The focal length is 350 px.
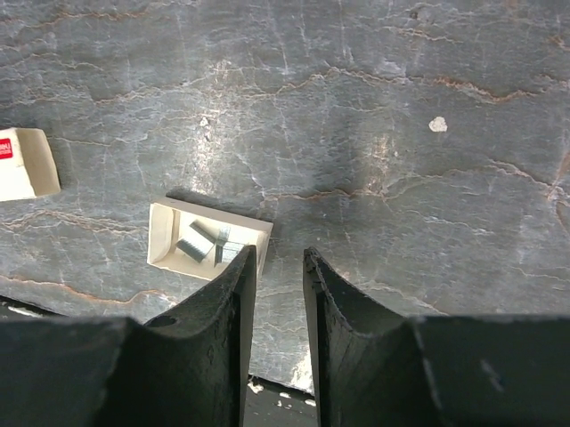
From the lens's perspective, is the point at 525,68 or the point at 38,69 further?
the point at 38,69

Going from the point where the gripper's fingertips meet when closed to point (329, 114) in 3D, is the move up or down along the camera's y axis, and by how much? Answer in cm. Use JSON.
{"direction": "up", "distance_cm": 5.9}

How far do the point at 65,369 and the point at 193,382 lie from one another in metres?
0.027

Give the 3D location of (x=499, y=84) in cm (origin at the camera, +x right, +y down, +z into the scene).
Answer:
(8.4, -5.1, 13.4)

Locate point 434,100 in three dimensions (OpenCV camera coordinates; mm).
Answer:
(60, -46, 139)

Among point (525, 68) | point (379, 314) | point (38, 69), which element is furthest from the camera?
point (38, 69)

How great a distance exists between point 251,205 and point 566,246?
0.457ft

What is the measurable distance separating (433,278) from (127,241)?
14.9cm

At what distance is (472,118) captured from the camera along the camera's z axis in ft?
0.457

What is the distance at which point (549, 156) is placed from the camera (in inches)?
5.51

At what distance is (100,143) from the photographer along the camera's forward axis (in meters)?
0.161

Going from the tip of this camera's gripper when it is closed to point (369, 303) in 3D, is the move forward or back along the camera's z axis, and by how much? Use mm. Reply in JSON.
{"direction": "back", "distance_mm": 62}

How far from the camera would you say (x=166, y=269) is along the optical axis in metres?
0.166

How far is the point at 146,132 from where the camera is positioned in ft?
0.513

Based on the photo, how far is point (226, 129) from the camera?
152mm

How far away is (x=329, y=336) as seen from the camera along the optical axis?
0.073 metres

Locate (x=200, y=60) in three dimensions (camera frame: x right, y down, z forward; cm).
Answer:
(-3.4, -6.5, 14.5)

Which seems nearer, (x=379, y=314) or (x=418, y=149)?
(x=379, y=314)

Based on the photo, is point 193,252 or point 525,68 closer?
point 525,68

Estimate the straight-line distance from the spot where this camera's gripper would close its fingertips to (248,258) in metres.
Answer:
0.021

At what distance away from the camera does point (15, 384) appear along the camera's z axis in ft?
0.101

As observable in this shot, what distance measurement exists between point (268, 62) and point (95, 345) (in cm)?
13.3

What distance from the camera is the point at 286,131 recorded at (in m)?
0.149

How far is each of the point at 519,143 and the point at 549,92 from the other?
2.1 cm

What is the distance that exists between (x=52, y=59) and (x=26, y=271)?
112 mm

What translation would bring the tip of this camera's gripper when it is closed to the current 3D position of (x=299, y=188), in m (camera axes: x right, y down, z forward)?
(0.009, -0.029, 0.006)

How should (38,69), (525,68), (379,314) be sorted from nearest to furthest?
(379,314), (525,68), (38,69)
